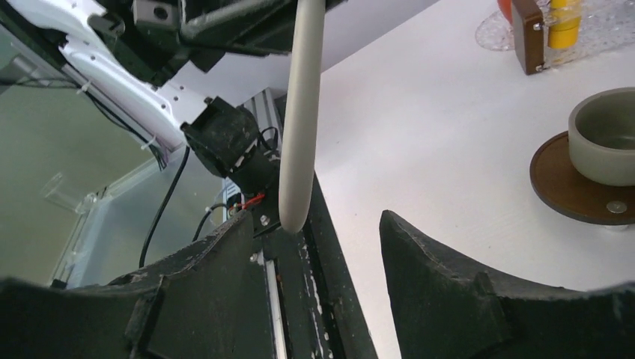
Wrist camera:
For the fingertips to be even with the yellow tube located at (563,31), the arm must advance 28cm.
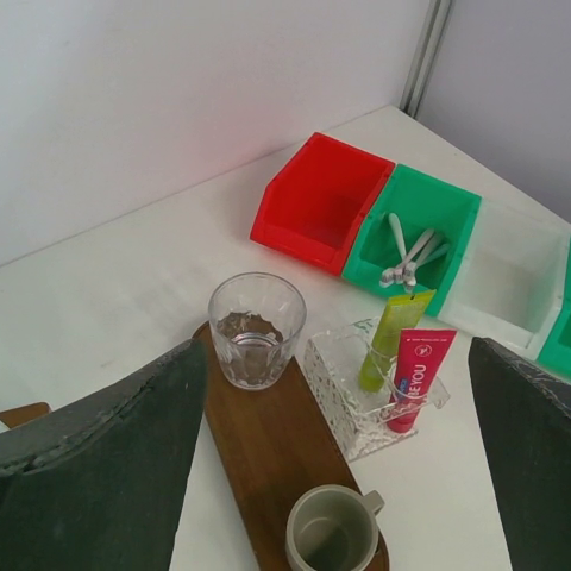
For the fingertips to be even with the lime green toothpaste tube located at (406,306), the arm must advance 18cm.
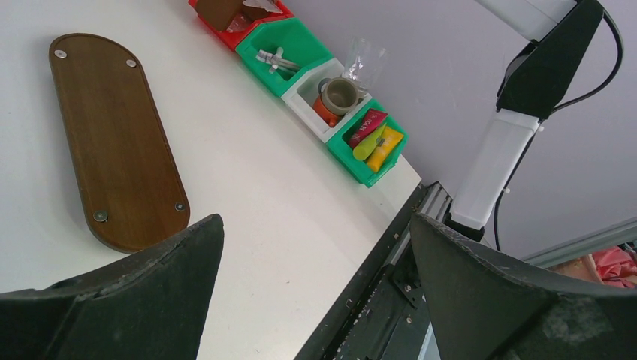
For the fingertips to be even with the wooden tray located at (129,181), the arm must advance 14cm.
